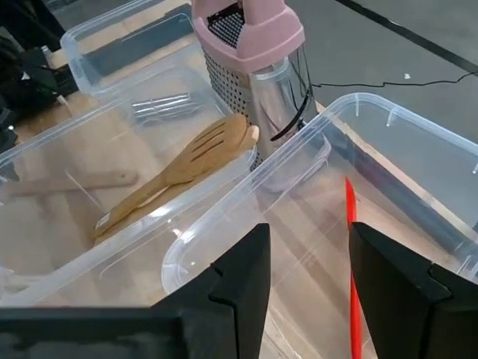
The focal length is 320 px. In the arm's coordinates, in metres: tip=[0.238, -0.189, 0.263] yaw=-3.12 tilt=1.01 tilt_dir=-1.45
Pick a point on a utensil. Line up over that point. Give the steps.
Utensil: at (228, 138)
Going straight down, the gripper lands at: (338, 357)
Error right in the image ≈ -0.081 m
Error up in the image ≈ 0.157 m
Image right, in the arm's axes = (cos(yaw), sin(yaw)) = (cos(-3.12), sin(-3.12)) = (-1.000, -0.022)
Image up, in the arm's axes = (-sin(yaw), cos(yaw)) = (0.022, -1.000)
Move = error right × image right + error up × image up = -0.081 × (-1.000, -0.022) + 0.157 × (0.022, -1.000) = (0.084, -0.155) m
Goal = tip + move = (0.238, -0.189) + (0.084, -0.155) = (0.322, -0.344) m
Length of the move = √(0.084² + (-0.155)²) = 0.176 m
Lined up before moving (within 0.02 m)? 0.176 ≥ 0.02, so no
